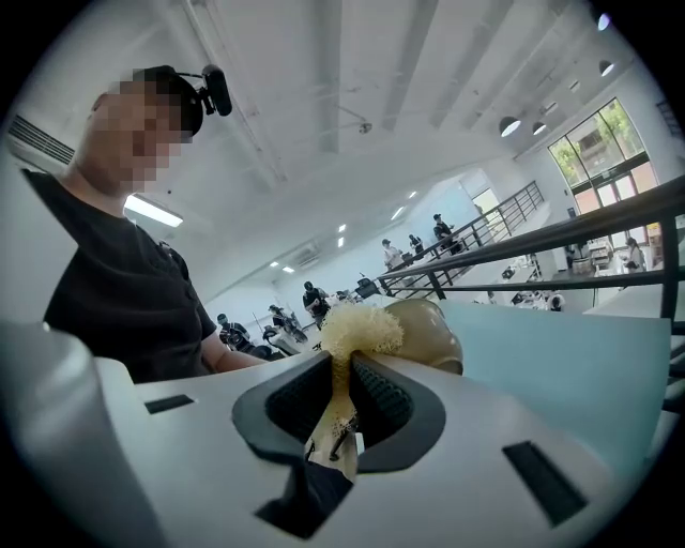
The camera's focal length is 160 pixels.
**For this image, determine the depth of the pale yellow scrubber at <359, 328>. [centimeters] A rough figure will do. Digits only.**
10

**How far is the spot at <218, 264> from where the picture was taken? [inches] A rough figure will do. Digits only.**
105

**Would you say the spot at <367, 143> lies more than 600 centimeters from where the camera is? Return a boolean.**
False

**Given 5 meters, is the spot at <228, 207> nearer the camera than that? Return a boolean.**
True

